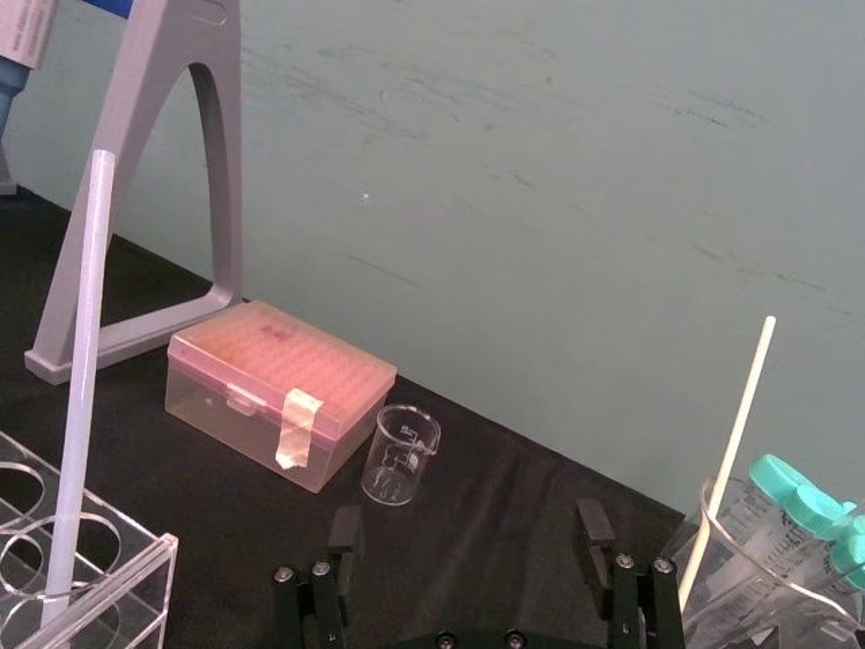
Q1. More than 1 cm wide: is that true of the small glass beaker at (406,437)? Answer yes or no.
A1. yes

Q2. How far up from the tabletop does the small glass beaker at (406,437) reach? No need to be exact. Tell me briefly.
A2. Its top is 5 cm up.

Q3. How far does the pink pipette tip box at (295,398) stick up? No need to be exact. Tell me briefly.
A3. Its top is 5 cm up.

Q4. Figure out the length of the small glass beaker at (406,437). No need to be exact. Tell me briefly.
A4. 6 cm.

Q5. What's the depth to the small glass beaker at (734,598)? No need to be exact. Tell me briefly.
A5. It's 24 cm away.

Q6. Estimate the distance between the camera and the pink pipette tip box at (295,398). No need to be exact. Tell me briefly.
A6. I'd say 29 cm.

